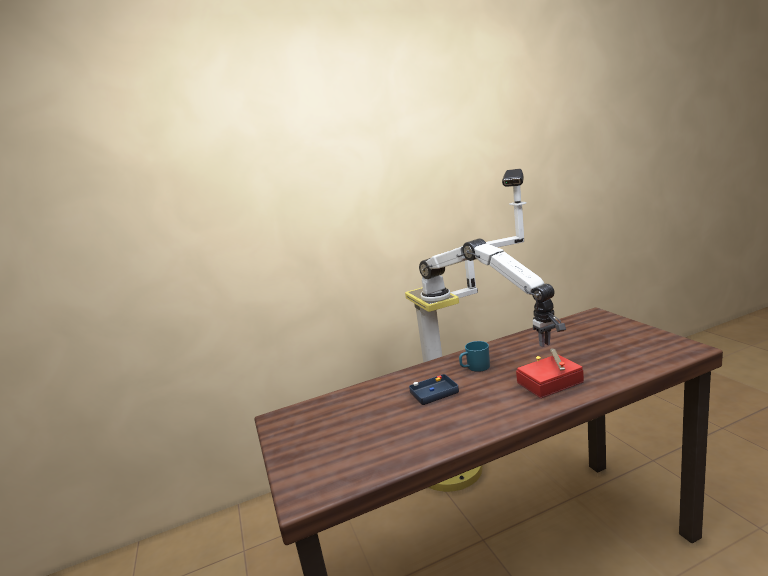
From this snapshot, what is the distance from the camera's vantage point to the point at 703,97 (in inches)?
122.40

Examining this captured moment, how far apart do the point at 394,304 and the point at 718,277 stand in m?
2.620

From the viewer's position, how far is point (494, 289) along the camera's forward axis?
285.4 centimetres

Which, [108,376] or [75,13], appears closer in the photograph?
[75,13]

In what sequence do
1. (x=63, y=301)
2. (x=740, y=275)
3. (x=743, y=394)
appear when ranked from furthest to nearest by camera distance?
(x=740, y=275), (x=743, y=394), (x=63, y=301)

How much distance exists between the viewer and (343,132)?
91.58 inches

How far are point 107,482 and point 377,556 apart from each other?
1.344 m

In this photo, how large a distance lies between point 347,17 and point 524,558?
2.517 m

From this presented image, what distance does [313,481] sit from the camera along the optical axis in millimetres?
1346

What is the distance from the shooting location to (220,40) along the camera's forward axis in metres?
2.051

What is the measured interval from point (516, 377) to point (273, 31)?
180.5cm

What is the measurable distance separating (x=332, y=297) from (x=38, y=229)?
1308 mm

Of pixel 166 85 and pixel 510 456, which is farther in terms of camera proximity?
pixel 510 456

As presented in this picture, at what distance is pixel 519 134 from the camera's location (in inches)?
105.50

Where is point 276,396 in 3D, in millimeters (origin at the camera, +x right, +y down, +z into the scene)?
(-567, 573, 2507)

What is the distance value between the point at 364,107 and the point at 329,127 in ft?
0.673

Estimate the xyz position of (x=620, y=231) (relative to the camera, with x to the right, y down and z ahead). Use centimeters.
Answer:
(154.8, -37.0, 310.9)

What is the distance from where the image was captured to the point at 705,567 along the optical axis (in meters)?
1.823

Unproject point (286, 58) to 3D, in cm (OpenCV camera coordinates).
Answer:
(-44.4, -104.4, 216.1)

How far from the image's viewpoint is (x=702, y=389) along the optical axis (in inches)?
67.91

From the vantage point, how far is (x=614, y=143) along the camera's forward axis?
2933mm

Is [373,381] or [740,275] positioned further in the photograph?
[740,275]

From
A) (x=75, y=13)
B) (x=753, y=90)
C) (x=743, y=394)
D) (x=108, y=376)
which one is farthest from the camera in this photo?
(x=753, y=90)
